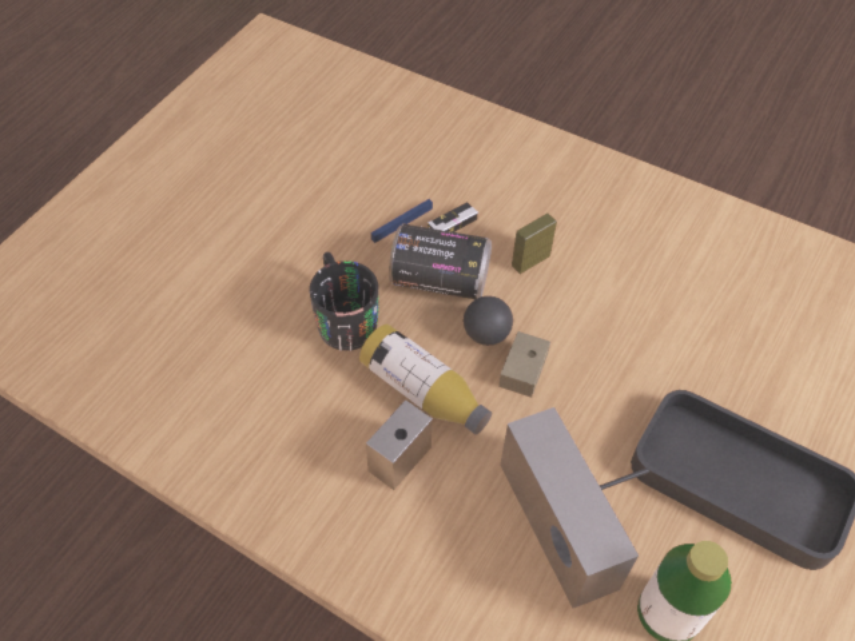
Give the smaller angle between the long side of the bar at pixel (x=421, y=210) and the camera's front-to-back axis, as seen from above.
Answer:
Around 50 degrees
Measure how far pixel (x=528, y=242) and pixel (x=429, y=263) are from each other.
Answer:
Around 121 millimetres
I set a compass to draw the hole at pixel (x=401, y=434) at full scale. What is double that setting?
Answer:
Around 13 millimetres
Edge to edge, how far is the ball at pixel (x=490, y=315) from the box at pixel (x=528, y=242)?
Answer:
Around 71 millimetres
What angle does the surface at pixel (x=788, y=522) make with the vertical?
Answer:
Around 90 degrees
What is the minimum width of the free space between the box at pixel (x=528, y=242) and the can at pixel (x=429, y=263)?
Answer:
Around 27 millimetres
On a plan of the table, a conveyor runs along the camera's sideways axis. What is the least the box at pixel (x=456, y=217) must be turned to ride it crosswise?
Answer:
Around 54 degrees
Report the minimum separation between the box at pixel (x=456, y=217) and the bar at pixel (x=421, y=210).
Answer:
Around 24 millimetres
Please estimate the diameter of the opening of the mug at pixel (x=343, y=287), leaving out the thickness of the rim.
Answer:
Around 71 millimetres
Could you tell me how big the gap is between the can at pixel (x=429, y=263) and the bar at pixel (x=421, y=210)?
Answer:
Around 37 millimetres
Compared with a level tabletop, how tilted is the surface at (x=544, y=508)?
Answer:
Around 89 degrees
